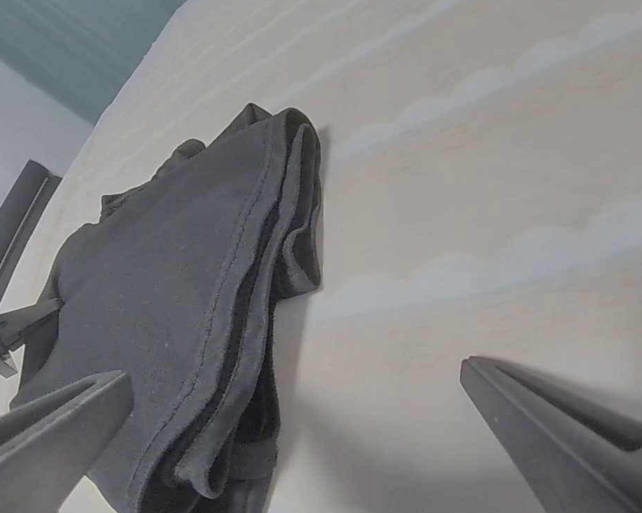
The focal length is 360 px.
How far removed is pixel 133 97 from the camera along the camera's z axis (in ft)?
2.169

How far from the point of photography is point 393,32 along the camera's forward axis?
182 millimetres

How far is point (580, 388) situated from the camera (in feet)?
0.252

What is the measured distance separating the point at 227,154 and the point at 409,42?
0.115 metres

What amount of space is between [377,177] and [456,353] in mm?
77

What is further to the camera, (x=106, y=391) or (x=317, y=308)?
(x=317, y=308)

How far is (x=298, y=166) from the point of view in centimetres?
14.9

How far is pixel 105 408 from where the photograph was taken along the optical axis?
0.263ft

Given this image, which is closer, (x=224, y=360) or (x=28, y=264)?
(x=224, y=360)

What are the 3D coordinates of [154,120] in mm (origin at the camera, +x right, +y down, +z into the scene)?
(-222, -177, 427)

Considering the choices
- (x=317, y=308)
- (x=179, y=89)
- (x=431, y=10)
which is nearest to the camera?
(x=317, y=308)

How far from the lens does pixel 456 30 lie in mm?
151

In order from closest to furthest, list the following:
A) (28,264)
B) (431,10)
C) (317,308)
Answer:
(317,308)
(431,10)
(28,264)

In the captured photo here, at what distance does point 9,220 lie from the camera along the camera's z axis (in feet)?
5.333

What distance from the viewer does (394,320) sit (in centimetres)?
11.7

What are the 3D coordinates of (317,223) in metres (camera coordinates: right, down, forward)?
(-0.001, -0.014, 0.151)

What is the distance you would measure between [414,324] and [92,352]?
0.650 ft

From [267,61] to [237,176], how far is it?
165 mm

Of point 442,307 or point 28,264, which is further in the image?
point 28,264

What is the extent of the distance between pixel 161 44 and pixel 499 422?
3.553ft

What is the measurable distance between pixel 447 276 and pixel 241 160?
4.35 inches

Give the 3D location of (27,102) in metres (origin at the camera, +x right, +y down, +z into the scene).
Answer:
(-1.857, -0.913, 1.706)

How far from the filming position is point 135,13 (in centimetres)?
137.0
